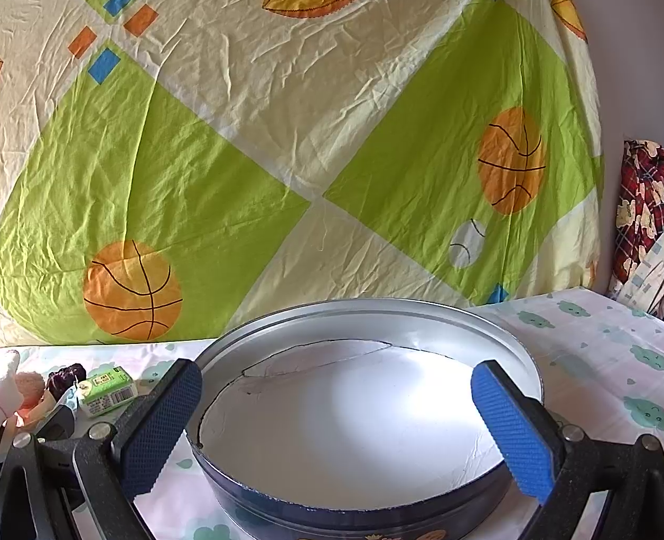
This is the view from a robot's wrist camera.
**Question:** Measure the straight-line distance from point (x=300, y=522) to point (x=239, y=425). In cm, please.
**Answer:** about 14.8 cm

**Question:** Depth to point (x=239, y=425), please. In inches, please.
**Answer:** about 9.8 in

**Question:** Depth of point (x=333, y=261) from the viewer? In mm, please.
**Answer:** about 418 mm

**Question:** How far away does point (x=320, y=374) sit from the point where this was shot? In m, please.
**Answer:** about 0.323 m

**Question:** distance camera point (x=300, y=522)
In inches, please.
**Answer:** about 4.6 in

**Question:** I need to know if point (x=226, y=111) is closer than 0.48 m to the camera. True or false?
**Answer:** true

